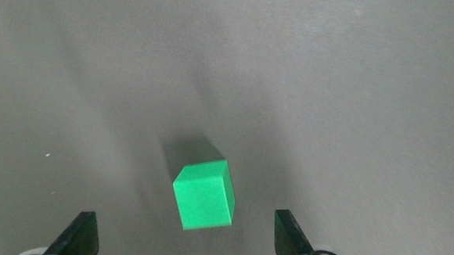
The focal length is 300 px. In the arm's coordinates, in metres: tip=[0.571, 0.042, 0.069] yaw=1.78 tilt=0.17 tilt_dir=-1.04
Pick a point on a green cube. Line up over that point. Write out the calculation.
Green cube: pixel (202, 186)
Where the gripper would land: (200, 200)
Gap right in the picture ~ 0.001 m
Gap up in the picture ~ 0.010 m
Picture right, in the arm's axes = (cos(yaw), sin(yaw)) = (cos(1.78), sin(1.78)) = (-0.208, 0.978)
Picture up, in the arm's axes = (-sin(yaw), cos(yaw)) = (-0.978, -0.208)
Move = gap right * picture right + gap up * picture up = 0.001 * (-0.208, 0.978) + 0.010 * (-0.978, -0.208) = (-0.010, -0.001) m
New position = tip + move = (0.571, 0.042) + (-0.010, -0.001) = (0.561, 0.041) m
Distance to move = sqrt((-0.010)**2 + (-0.001)**2) = 0.010 m
Already lined up (within 0.02 m)? 0.010 < 0.02, so yes
